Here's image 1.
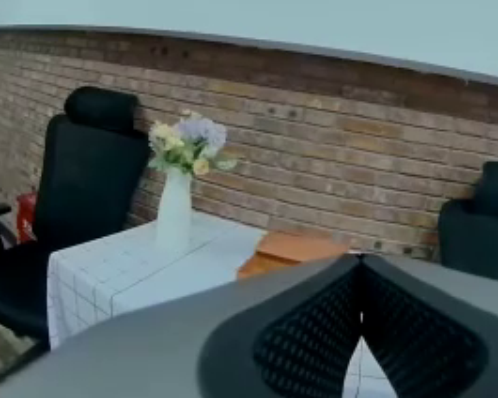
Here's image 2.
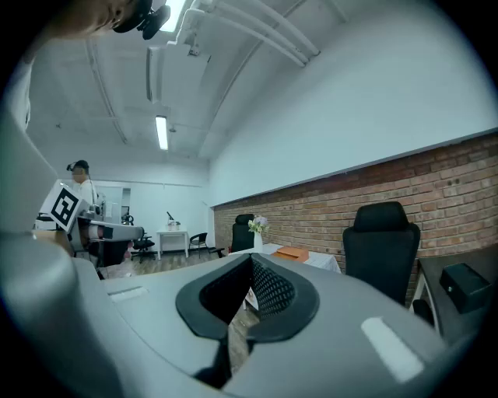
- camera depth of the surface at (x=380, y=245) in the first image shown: 0.947 meters
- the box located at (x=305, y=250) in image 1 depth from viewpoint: 0.793 meters
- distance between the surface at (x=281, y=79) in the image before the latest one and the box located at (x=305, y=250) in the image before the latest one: 0.617 meters
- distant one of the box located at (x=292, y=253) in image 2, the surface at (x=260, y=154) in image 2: the surface at (x=260, y=154) in image 2
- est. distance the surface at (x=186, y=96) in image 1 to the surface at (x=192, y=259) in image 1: 0.682 meters
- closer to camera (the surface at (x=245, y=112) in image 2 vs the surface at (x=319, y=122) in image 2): the surface at (x=319, y=122) in image 2
